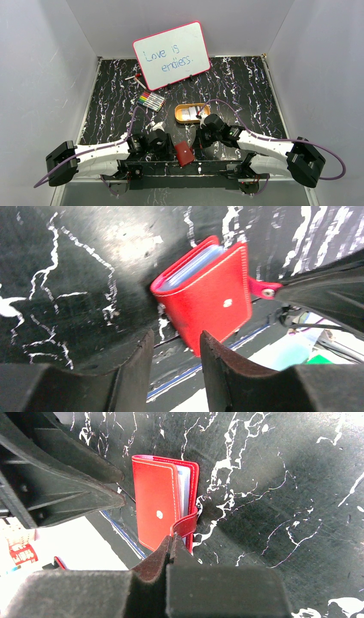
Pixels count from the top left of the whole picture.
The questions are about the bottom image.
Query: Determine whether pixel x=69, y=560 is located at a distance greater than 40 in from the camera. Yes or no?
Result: No.
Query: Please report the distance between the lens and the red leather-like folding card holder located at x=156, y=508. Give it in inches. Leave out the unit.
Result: 7.1
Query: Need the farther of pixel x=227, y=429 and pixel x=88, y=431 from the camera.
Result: pixel x=88, y=431
